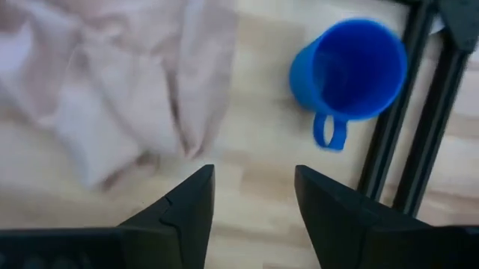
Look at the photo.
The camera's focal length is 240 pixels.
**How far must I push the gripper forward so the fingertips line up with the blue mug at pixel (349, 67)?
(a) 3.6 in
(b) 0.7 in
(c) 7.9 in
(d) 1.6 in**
(c) 7.9 in

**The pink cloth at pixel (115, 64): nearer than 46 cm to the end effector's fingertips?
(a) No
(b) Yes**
(b) Yes

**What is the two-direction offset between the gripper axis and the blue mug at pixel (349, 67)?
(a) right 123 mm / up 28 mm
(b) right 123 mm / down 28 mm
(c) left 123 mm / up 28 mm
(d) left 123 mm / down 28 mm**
(a) right 123 mm / up 28 mm

